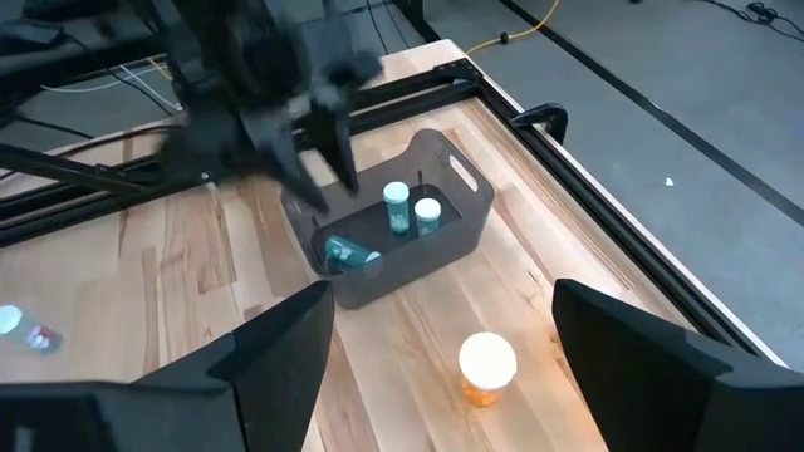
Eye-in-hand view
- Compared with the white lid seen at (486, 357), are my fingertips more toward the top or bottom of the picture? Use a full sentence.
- The fingertips are closer to the top edge than the white lid seen at (486, 357).
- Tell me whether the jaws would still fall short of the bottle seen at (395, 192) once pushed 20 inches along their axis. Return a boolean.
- false
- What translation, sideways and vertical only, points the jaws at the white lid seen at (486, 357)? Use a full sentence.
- Relative to where the gripper currently aims, the white lid seen at (486, 357) lies 1.9 inches right and 6.1 inches down.
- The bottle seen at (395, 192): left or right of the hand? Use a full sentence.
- The side of the gripper that the bottle seen at (395, 192) is on is the left.
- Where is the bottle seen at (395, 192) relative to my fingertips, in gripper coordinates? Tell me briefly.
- Shift 1.1 inches left, 2.5 inches down and 12.7 inches forward.
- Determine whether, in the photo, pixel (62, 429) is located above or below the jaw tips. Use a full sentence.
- In the photo, pixel (62, 429) is below the jaw tips.
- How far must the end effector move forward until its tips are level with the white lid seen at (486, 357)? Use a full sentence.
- To be level with the white lid seen at (486, 357), the gripper must still advance 6.6 inches.
